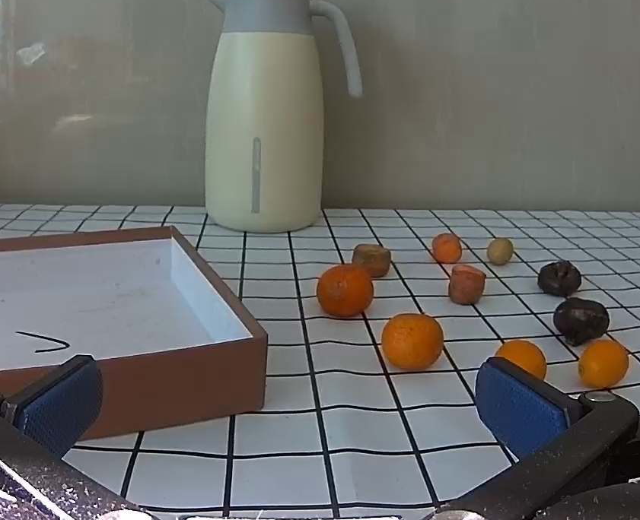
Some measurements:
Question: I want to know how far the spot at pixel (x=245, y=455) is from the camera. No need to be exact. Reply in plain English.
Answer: The spot at pixel (x=245, y=455) sits about 271mm away.

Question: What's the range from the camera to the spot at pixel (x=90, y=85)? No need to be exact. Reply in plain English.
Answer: Looks like 679mm.

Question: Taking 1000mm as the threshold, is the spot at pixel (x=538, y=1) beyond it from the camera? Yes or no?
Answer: no

